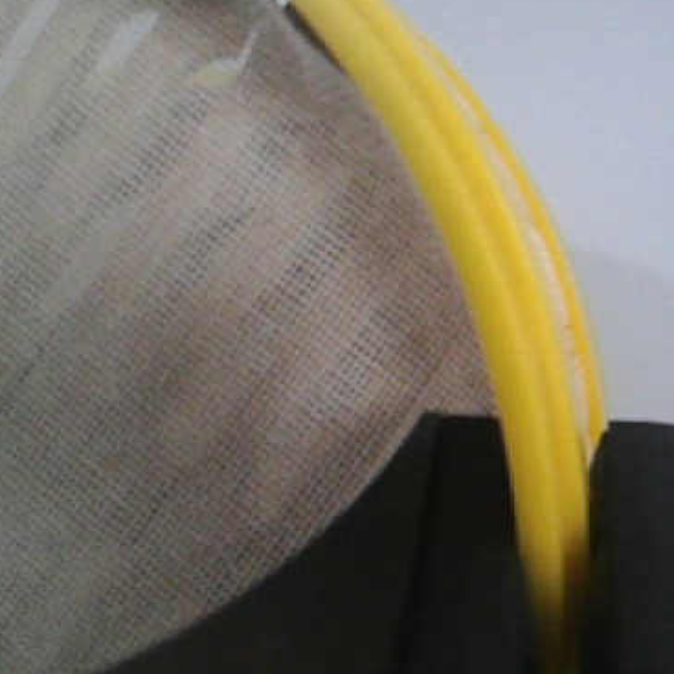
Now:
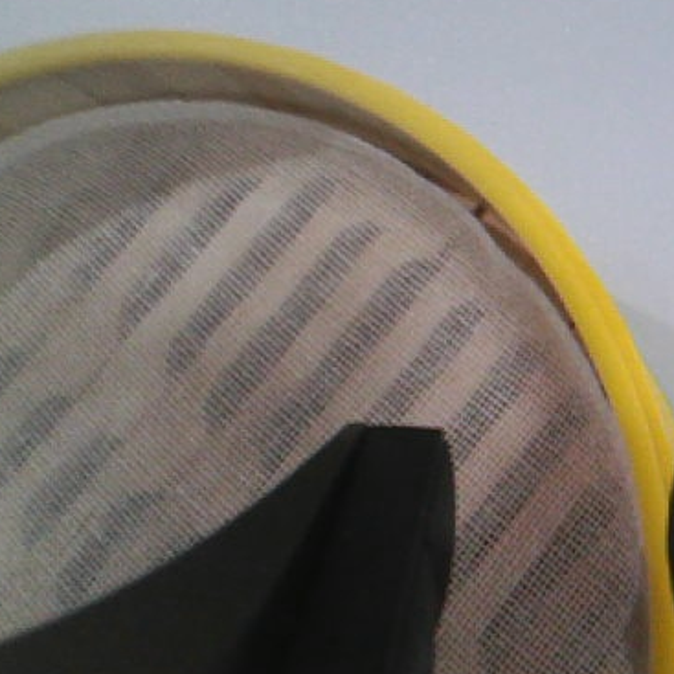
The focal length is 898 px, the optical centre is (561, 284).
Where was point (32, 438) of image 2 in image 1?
out of view
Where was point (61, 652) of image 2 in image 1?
on the gripper
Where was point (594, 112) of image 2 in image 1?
[476, 49]
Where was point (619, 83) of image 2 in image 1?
[501, 20]
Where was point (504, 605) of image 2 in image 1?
hidden
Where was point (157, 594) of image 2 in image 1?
on the gripper
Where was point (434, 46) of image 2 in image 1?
out of view
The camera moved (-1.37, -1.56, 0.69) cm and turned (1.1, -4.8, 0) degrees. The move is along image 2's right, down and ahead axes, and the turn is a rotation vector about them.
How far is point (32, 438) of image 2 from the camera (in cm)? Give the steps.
Match in image 1: out of view, so can't triangulate
Depth ≈ 23.6 cm
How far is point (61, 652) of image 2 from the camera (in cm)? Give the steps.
Match in image 1: it moves with the camera, so can't triangulate
Depth ≈ 6.7 cm
